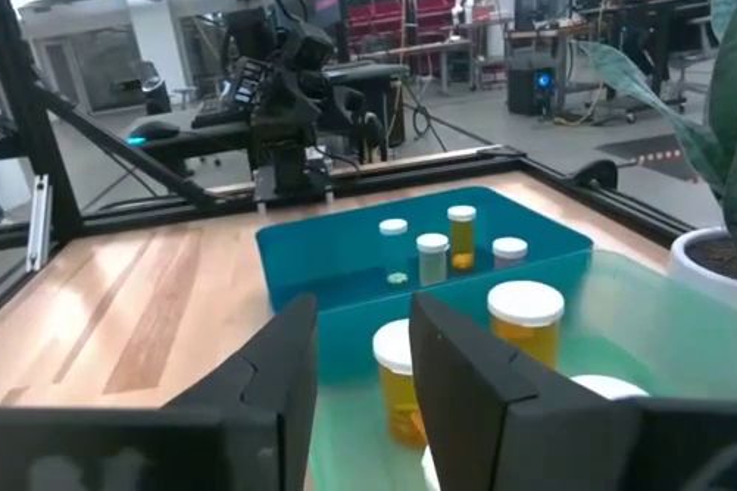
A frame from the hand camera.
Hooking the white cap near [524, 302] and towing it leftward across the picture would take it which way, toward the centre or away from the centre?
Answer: Toward the centre.
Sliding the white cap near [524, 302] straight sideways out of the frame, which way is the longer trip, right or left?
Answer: Left.
